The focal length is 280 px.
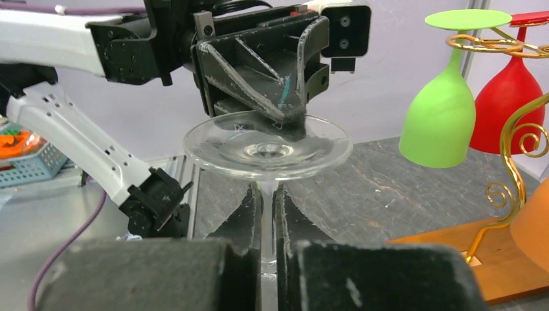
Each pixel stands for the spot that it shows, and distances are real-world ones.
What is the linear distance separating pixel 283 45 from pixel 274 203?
0.409ft

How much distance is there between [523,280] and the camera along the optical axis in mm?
382

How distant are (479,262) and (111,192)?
0.550m

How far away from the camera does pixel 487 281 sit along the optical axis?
383 mm

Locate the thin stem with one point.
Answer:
(268, 214)

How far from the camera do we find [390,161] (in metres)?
0.666

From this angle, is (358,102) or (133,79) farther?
(358,102)

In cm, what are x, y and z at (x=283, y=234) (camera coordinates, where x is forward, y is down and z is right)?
(8.0, 2.2, 0.3)

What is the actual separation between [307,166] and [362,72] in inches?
27.22

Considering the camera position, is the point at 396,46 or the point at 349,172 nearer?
the point at 349,172

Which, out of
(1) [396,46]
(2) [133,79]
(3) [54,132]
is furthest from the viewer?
(1) [396,46]

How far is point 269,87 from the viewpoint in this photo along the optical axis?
148mm

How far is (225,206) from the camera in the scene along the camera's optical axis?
0.591 meters

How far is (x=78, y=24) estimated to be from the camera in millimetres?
273

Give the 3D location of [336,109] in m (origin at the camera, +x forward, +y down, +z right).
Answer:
(0.766, -0.128, 0.175)

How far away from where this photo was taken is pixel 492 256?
1.355 ft

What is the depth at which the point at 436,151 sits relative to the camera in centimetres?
34.2

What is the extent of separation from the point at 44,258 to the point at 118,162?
29.1 centimetres
